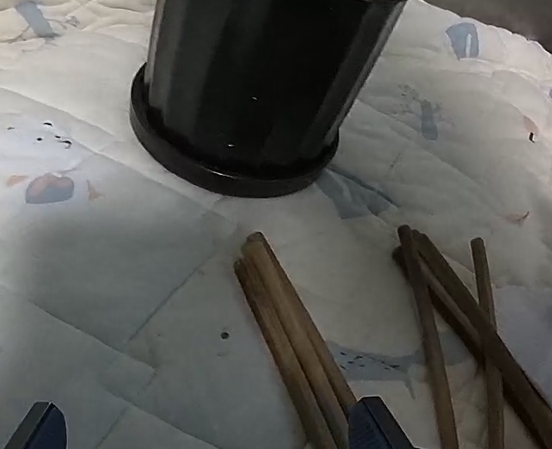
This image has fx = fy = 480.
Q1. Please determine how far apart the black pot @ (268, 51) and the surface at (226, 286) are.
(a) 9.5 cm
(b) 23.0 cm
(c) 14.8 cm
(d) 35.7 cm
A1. (a) 9.5 cm

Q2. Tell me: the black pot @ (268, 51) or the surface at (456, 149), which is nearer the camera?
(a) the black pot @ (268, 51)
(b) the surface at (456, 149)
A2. (a) the black pot @ (268, 51)

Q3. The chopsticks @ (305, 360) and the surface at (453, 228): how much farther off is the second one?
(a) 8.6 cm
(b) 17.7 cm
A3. (a) 8.6 cm

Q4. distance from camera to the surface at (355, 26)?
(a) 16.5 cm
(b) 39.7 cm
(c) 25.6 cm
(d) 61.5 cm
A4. (a) 16.5 cm

